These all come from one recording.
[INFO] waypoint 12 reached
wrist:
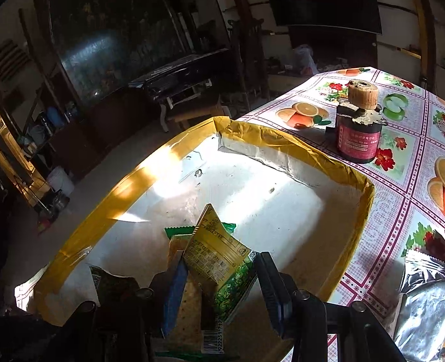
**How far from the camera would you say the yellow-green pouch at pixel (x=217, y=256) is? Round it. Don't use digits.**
Four inches

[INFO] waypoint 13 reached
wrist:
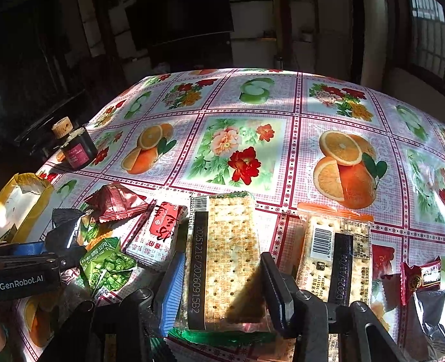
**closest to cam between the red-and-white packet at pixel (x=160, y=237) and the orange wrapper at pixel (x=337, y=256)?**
The orange wrapper

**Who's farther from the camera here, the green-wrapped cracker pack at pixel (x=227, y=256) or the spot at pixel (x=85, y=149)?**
The spot at pixel (x=85, y=149)

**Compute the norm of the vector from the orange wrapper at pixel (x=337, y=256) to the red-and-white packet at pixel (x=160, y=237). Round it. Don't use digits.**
Five inches

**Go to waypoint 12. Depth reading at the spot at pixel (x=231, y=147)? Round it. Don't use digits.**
Nine inches

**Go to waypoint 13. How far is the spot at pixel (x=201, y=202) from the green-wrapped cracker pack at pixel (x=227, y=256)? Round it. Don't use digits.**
Two inches

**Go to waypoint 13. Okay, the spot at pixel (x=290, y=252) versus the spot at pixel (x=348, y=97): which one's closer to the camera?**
The spot at pixel (x=290, y=252)

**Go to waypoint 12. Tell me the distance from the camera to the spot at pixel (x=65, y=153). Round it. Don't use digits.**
Seventy-eight inches

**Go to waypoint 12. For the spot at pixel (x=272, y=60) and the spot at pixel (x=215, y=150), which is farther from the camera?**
The spot at pixel (x=272, y=60)

